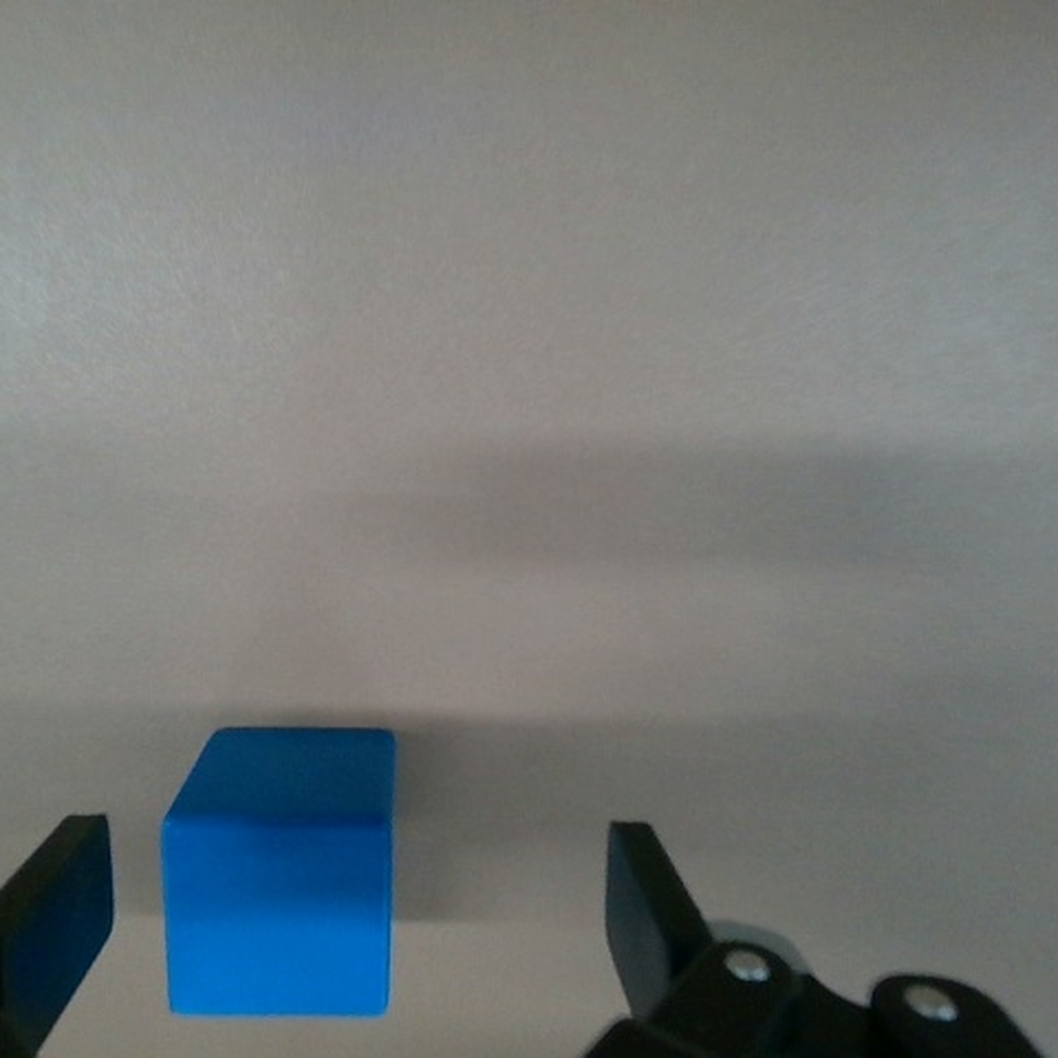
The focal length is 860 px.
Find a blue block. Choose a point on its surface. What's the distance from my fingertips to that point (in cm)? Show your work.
Where the fingertips would meet: pixel (368, 843), depth: about 16.4 cm
Blue block: pixel (283, 867), depth: about 17.7 cm
Ahead = object depth - fingertip depth = 17.7 - 16.4 = 1.3 cm
Right of the fingertips: about -1.9 cm
Down from the fingertips: about 1.0 cm
Distance = sqrt(ahead^2 + right^2 + down^2) = sqrt(1.3^2 + (-1.9)^2 + 1.0^2) = 2.5 cm
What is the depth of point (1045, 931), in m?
0.23
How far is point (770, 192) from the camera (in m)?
0.20
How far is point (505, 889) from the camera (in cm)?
23.3
